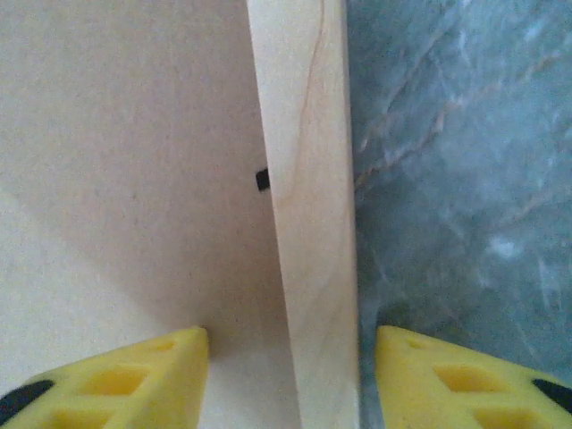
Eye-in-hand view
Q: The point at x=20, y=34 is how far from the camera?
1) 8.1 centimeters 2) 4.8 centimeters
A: 1)
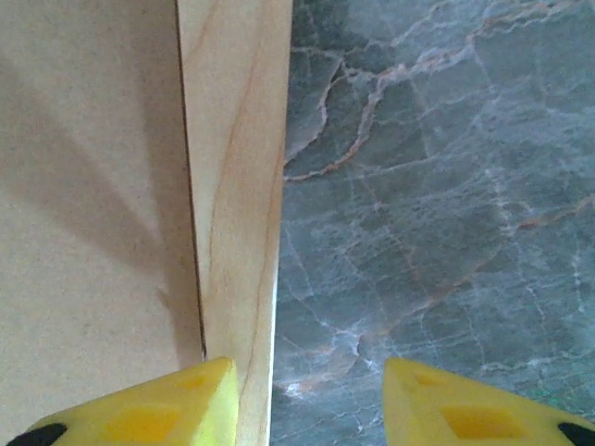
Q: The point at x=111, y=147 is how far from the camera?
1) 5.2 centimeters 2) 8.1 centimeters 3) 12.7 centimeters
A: 2)
